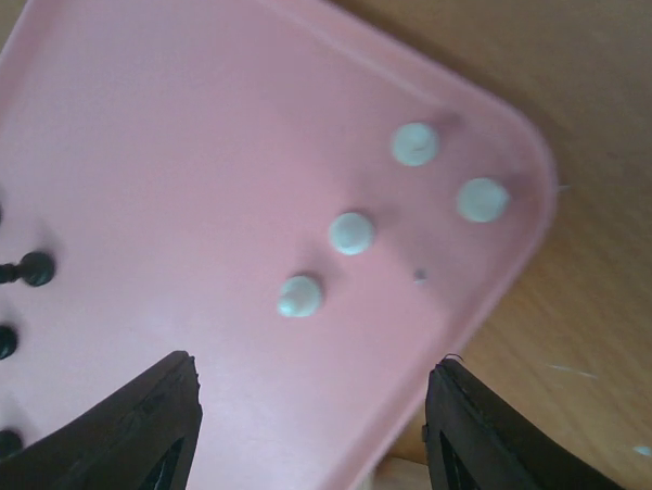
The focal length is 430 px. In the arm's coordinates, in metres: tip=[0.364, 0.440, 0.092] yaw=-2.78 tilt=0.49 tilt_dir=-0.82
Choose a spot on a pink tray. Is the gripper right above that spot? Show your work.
Pink tray: pixel (177, 125)
Going straight down, the gripper lands at: (354, 317)
Offset right in the picture ≈ -0.074 m
Offset up in the picture ≈ 0.077 m
Picture right, in the arm's axes = (cos(yaw), sin(yaw)) = (cos(-2.78), sin(-2.78)) = (-0.935, -0.354)
Picture up, in the arm's axes = (-sin(yaw), cos(yaw)) = (0.354, -0.935)
Move = offset right · picture right + offset up · picture up = -0.074 · (-0.935, -0.354) + 0.077 · (0.354, -0.935) = (0.096, -0.046) m
Target = tip + move = (0.364, 0.440) + (0.096, -0.046) = (0.460, 0.394) m
Length of the move = √(0.096² + (-0.046)²) = 0.106 m
Lined up (within 0.02 m)? 0.106 ≥ 0.02, so no
